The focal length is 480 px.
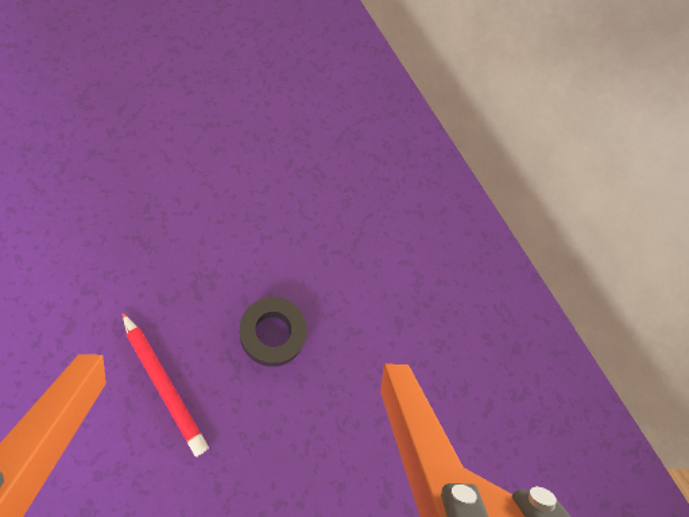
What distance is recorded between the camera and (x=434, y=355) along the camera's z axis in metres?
0.460

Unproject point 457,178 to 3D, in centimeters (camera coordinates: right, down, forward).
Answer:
(11.8, -8.5, 54.4)

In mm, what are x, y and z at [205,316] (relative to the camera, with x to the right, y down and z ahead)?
(-129, 53, 430)

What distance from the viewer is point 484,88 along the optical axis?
684 mm

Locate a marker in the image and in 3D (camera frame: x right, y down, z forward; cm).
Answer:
[165,388], at (-15.1, 10.9, 38.7)

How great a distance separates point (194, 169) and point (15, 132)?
0.190 meters

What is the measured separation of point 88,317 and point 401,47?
0.652 metres

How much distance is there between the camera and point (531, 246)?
2.336 feet

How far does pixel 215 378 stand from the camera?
0.411 m

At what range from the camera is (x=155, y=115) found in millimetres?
503

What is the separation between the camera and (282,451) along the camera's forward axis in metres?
0.400

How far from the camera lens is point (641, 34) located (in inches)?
19.21

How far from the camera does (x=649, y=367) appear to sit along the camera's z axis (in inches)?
24.12

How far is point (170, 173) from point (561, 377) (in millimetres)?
426

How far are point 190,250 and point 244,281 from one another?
0.061 metres
